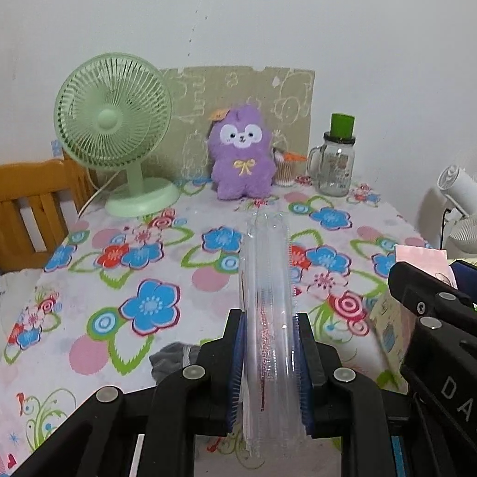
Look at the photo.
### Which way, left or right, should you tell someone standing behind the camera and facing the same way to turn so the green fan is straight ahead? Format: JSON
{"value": "left"}

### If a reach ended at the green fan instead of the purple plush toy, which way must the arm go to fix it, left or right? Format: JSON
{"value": "right"}

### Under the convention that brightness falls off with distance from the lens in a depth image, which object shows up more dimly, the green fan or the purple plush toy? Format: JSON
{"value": "the purple plush toy"}

